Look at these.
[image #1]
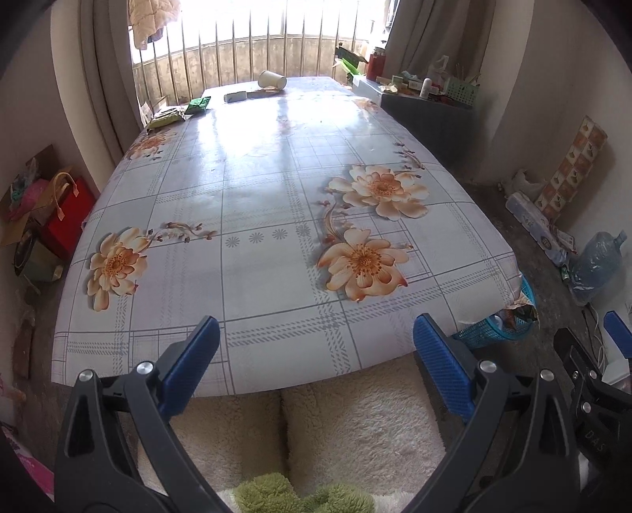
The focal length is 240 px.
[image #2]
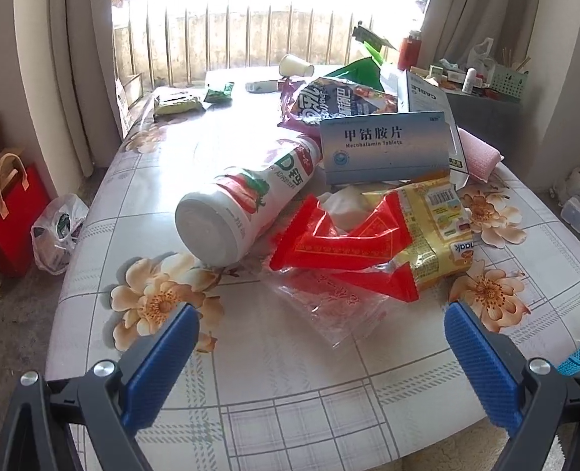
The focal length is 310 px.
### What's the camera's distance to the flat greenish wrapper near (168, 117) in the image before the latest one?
About 41.8 cm.

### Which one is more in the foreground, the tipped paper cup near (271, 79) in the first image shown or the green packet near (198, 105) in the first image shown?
The green packet.

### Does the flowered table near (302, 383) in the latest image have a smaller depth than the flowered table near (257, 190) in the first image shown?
Yes.

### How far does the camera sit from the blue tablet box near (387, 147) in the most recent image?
About 28.9 cm.

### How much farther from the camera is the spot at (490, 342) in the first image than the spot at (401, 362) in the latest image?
32.4 cm.

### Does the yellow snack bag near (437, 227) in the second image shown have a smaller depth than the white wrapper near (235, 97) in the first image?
Yes.

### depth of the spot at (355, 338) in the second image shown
About 21.0 cm.

